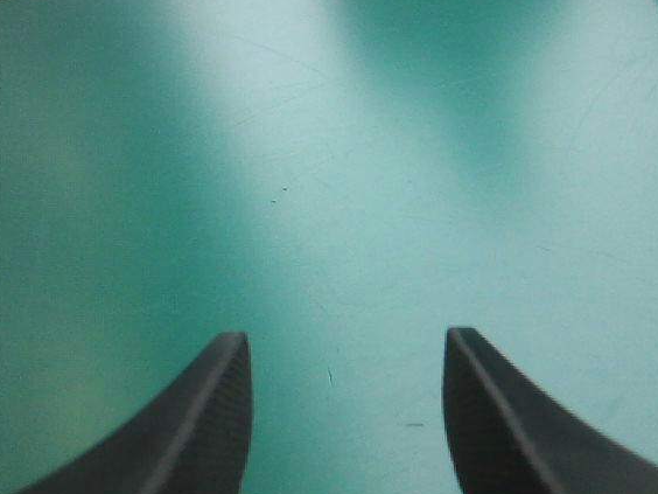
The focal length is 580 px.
**Question:** how far is it pixel <215, 102> to pixel <218, 207>
In cm, please. Tell me briefly.
**Answer:** About 12.3 centimeters.

**Question:** How far away from the viewer does pixel <218, 207> sit? In cm, please. Answer in a sentence.
**Answer:** It's roughly 40.3 centimeters from the lens.

**Question:** What depth would a depth sensor at the camera report for pixel <102, 225>? In cm, please. Answer in a sentence.
**Answer:** I'd say 40.7 centimeters.

**Question:** Which is at less depth: pixel <161, 424> or pixel <56, 256>? Answer in a sentence.
**Answer:** The closer one is pixel <161, 424>.

**Question:** What distance separates pixel <215, 102> from the camera? In cm, please. Tell me briefly.
**Answer:** Roughly 48.0 centimeters from the viewpoint.

**Question:** Estimate the distance between the camera and pixel <240, 190>. In cm, please. Answer in a sentence.
**Answer:** The depth is 41.0 centimeters.

